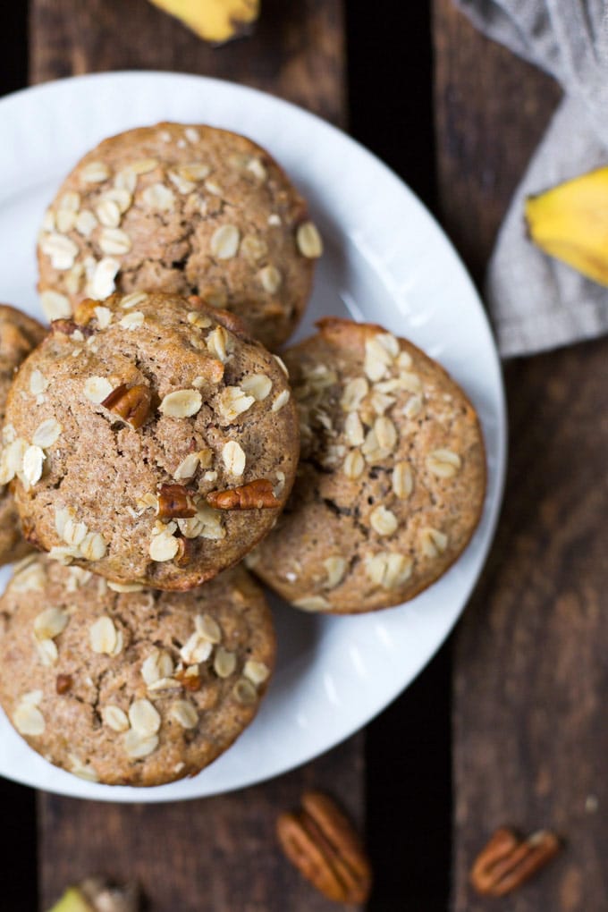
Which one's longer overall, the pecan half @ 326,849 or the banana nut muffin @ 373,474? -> the banana nut muffin
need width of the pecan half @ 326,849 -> about 1.9 cm
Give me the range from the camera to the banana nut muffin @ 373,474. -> about 32.6 cm
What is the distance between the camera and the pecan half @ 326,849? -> about 37.2 cm
